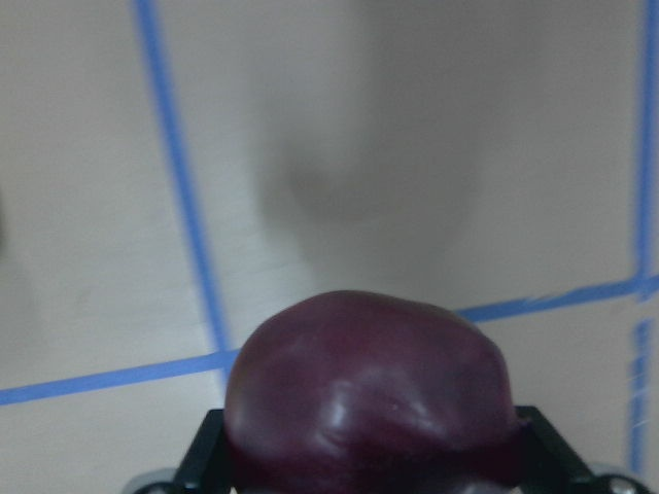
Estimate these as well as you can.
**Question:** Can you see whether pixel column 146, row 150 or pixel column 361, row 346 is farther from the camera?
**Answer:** Comparing how far pixel column 146, row 150 and pixel column 361, row 346 are from the camera, the farther is pixel column 146, row 150.

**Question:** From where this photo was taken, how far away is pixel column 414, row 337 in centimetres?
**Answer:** Pixel column 414, row 337 appears at a camera distance of 13.6 centimetres.

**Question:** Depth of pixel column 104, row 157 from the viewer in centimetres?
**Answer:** Relative to the camera, pixel column 104, row 157 sits at a depth of 24.6 centimetres.

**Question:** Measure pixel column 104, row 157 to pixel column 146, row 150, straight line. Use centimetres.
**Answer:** The straight-line distance between pixel column 104, row 157 and pixel column 146, row 150 is 2.2 centimetres.

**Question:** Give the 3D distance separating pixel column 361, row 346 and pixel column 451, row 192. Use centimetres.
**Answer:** The real-world distance between pixel column 361, row 346 and pixel column 451, row 192 is approximately 14.8 centimetres.

